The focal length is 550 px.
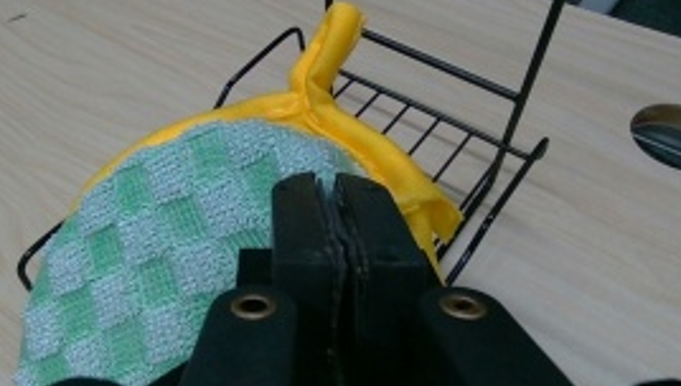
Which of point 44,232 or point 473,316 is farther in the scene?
point 44,232

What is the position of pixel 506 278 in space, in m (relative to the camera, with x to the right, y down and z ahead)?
(0.077, 0.040, 0.272)

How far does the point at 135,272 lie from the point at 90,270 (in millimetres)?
16

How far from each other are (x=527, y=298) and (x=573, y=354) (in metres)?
0.029

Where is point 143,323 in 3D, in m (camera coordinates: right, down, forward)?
(-0.042, 0.028, 0.115)

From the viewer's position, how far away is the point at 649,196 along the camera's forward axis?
30.0cm

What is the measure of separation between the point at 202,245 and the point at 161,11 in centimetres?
33.7

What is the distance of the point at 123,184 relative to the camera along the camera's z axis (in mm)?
143

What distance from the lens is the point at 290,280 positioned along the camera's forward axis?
7.8 cm

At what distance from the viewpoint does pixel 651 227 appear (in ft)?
0.948

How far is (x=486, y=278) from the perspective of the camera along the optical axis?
272 millimetres

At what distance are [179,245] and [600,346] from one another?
0.203 m

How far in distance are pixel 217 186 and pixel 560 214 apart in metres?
0.215

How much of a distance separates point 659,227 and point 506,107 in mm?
102

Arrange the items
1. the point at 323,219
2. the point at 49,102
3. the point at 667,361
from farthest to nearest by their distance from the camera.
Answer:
the point at 49,102
the point at 667,361
the point at 323,219

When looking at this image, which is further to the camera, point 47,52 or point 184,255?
point 47,52

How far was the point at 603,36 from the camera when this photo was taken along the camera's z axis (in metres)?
0.376

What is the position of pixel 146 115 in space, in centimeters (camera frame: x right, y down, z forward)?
(-12.4, -4.9, 34.0)

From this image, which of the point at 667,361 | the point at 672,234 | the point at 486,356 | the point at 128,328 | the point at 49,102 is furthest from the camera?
the point at 49,102

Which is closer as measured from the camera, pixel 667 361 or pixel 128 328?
pixel 128 328

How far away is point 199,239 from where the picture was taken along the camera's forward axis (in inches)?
4.85

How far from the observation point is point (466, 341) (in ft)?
0.219

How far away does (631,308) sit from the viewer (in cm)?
26.3
